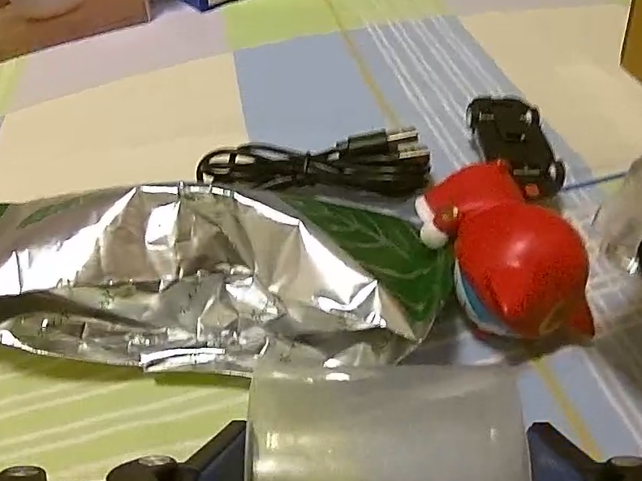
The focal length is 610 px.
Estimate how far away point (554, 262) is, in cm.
18.0
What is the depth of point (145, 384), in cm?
19.1
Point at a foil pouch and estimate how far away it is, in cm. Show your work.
Pixel: (166, 275)
Endpoints: (180, 369), (188, 183)
Span in the image = sqrt((188 - 180)^2 + (369 - 183)^2) = 186 px
True span ≈ 6.0 cm
Depth = focal length * true span / span in the image = 610 * 6.0 / 186 = 19.7 cm
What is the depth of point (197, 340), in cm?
18.5
